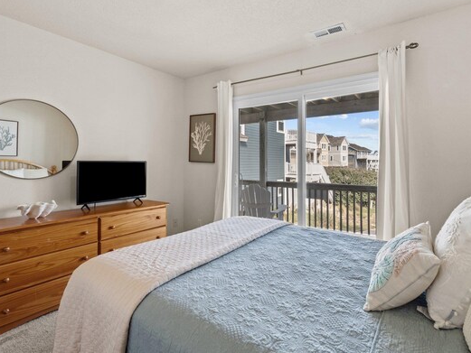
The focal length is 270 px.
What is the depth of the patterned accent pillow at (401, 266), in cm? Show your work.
Edges: (363, 306), (440, 262)
True size ≈ 32.9 cm
Size in pixels = √((440 − 363)² + (306 − 262)²) = 89 px
Depth = focal length × true size ÷ size in pixels = 270 × 32.9 ÷ 89 = 99.8 cm
